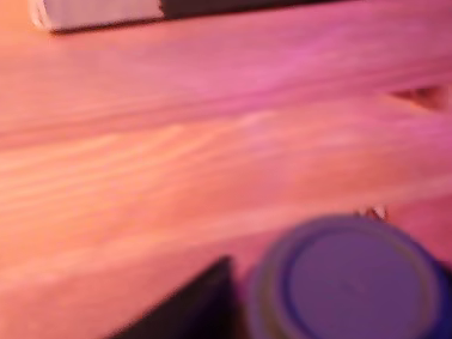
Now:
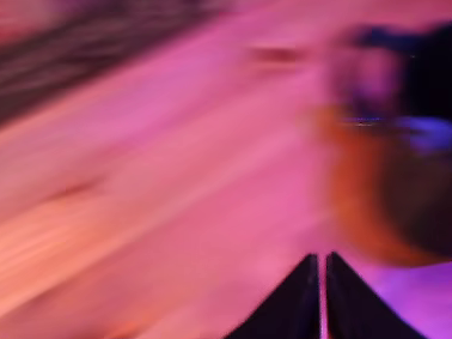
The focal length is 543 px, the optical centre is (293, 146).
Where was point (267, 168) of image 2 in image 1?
out of view
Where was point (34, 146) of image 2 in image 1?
[348, 32]
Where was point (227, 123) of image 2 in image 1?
out of view
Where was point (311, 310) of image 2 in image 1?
on the gripper
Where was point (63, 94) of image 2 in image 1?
out of view
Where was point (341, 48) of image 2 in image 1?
out of view
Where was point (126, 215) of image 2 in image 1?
out of view
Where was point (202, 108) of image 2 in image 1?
out of view
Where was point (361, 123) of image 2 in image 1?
out of view
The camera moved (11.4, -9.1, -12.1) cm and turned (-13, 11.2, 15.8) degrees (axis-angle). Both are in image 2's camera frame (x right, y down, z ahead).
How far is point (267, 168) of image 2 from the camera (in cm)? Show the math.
Match in image 1: out of view, so can't triangulate
Depth by eye: about 31.8 cm
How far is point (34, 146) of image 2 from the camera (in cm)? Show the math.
Match in image 1: (348, 32)
Lens distortion: small
Corrected for the turn = (348, 32) rotated by (13, -11.2, -15.8) degrees = (188, -102)
Shift in y = -102 - 146 = -248 px
Pixels from centre = -102 - 146 = -248 px
Depth = (focal length * move down - pixels from centre * move ahead) / shift = (543 * (-9.1) - (-248) * (-12.1)) / (-248) = (-4941.3 - 3000.8) / (-248) = -7942.1 / (-248) = 32.0 cm
